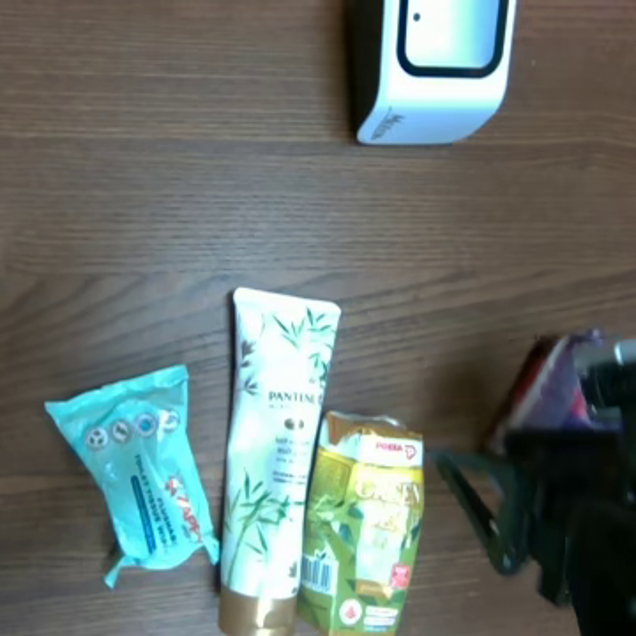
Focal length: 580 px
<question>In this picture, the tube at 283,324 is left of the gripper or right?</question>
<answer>Right.</answer>
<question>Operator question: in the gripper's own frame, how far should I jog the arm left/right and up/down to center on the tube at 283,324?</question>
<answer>17 mm to the right, then 95 mm down.</answer>
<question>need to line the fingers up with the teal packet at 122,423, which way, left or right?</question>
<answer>Left.</answer>
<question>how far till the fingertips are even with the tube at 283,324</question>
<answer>264 mm.</answer>
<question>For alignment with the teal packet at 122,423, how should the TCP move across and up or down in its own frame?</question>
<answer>80 mm to the left, then 134 mm down.</answer>
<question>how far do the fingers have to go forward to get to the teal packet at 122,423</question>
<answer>210 mm.</answer>
